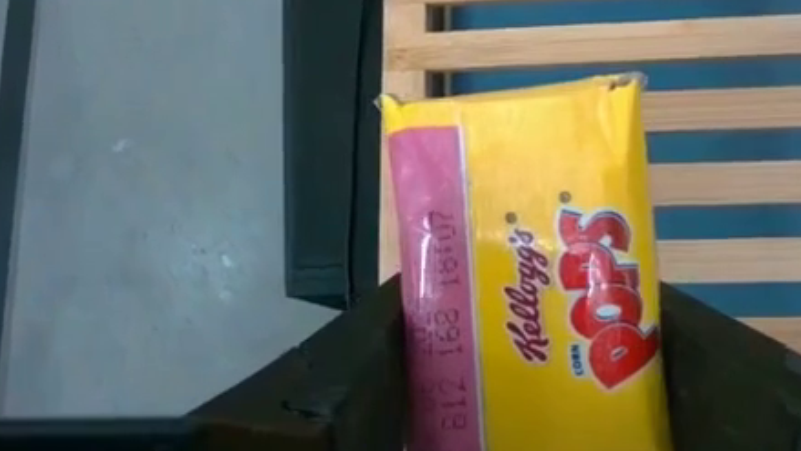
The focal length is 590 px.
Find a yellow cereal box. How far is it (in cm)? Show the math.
Location: (540, 440)
Opposite edges: (405, 312), (656, 295)
Size in the image = sqrt((656 - 405)^2 + (312 - 295)^2) = 252 px
Physical size: about 3.7 cm
Depth = focal length * physical size / size in the image = 590 * 3.7 / 252 = 8.7 cm
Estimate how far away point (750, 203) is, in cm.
20.4
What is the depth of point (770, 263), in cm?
20.0
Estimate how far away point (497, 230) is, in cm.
8.8
